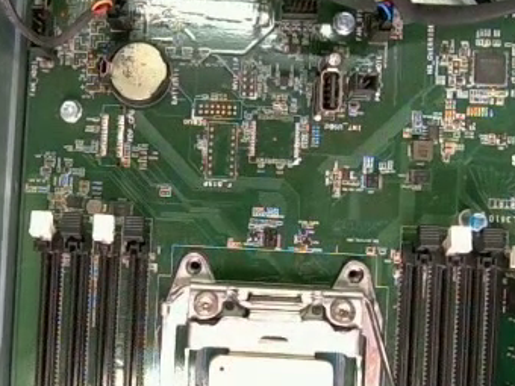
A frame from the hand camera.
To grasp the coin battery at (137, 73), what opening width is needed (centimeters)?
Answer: 2.1 cm
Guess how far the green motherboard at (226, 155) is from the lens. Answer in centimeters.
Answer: 21.1 cm
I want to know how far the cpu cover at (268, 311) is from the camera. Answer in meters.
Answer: 0.203 m
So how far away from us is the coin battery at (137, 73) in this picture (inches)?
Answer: 8.1 in
